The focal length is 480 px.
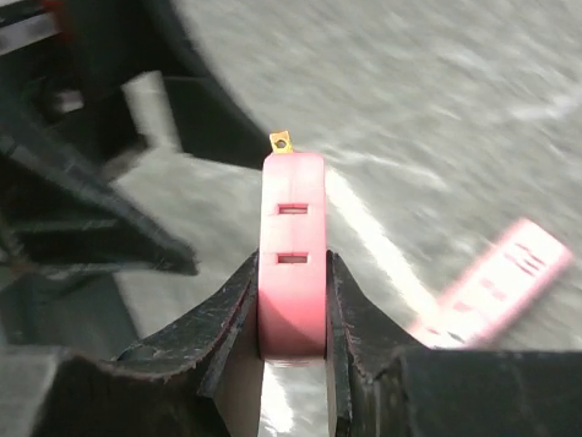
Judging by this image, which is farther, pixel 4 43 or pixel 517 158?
pixel 517 158

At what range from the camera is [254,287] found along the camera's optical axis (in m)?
0.12

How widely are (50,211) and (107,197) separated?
3.1cm

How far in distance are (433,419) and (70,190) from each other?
191 millimetres

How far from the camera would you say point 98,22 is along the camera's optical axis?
0.23 meters

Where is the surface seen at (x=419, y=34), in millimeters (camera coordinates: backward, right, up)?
(-515, 141, 201)

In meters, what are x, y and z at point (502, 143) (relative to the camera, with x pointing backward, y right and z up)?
(-0.442, 0.199, 0.070)

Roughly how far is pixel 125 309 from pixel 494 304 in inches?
13.14

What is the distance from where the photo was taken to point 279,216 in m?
0.12

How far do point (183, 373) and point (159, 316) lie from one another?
1.377ft

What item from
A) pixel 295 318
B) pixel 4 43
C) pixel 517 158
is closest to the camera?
pixel 295 318

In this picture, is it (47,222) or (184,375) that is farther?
(47,222)

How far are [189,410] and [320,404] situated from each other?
353 millimetres

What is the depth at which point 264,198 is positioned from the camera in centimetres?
12.7

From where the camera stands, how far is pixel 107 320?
47.2cm

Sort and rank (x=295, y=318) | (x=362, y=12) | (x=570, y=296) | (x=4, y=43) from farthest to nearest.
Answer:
1. (x=362, y=12)
2. (x=570, y=296)
3. (x=4, y=43)
4. (x=295, y=318)

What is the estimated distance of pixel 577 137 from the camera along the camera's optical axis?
1.399ft

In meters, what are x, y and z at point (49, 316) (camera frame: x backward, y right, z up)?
(-0.487, -0.238, -0.097)

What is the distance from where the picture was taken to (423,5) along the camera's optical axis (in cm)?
52.9

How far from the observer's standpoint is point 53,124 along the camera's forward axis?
0.757ft

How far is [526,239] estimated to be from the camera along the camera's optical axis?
37.7 cm

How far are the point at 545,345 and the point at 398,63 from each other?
312 millimetres
